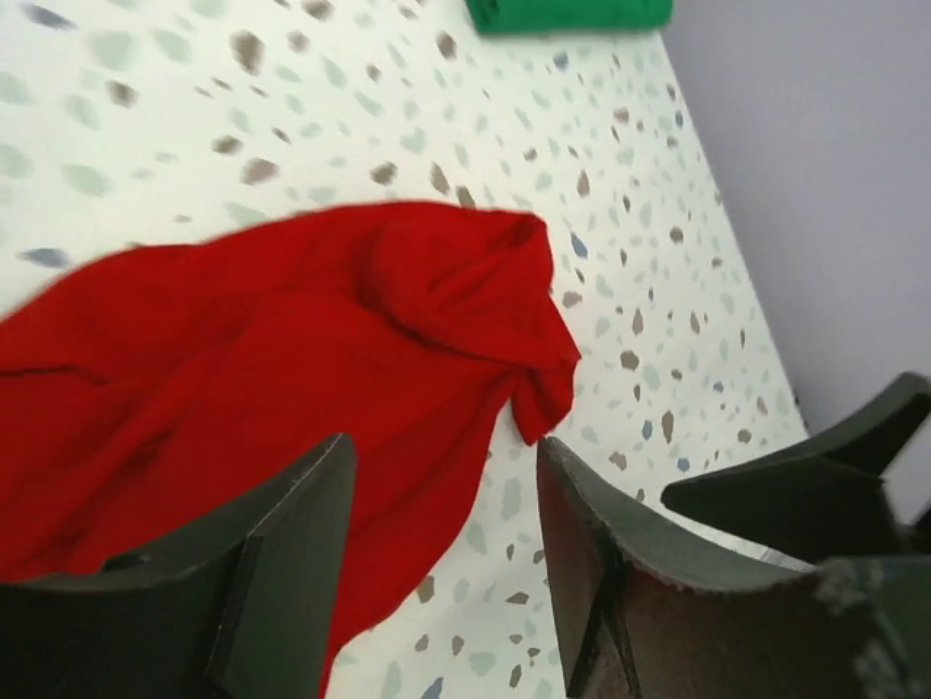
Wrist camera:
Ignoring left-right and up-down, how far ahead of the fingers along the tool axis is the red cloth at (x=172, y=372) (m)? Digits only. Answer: 0.078
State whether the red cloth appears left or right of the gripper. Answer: left
